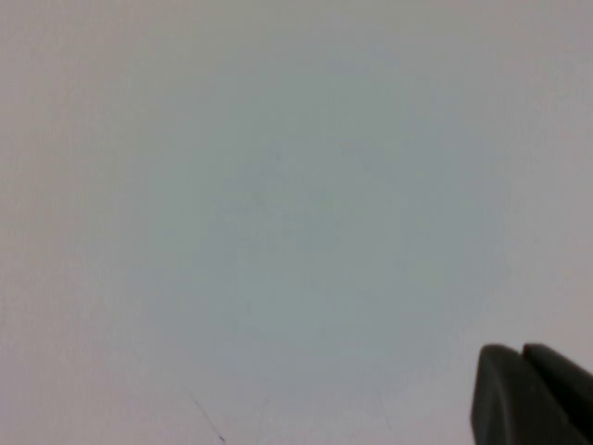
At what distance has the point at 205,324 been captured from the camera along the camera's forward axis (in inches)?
19.46

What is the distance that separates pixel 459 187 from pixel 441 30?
0.13 metres

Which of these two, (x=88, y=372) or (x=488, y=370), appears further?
(x=88, y=372)

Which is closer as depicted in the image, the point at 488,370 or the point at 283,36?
the point at 488,370

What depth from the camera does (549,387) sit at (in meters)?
0.09

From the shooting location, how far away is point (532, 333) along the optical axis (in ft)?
1.56

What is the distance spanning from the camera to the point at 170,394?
1.635 feet

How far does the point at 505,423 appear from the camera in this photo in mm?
91

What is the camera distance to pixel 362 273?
48.4cm

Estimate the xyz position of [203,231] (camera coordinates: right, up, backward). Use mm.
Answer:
(-75, -1, -488)

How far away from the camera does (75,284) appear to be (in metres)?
0.50

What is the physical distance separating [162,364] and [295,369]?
0.385 ft

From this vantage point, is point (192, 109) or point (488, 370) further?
point (192, 109)

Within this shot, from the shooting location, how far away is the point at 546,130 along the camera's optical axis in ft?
1.52

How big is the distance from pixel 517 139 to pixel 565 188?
0.06m

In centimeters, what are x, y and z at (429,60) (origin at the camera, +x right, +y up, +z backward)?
(11.5, 14.0, -46.4)

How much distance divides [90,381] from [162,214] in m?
0.16

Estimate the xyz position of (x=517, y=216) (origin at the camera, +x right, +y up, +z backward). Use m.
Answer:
(0.191, 0.012, -0.472)

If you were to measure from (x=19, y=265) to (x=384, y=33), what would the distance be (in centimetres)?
37.2

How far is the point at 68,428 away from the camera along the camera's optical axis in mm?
503

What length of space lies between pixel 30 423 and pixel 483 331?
0.41 metres
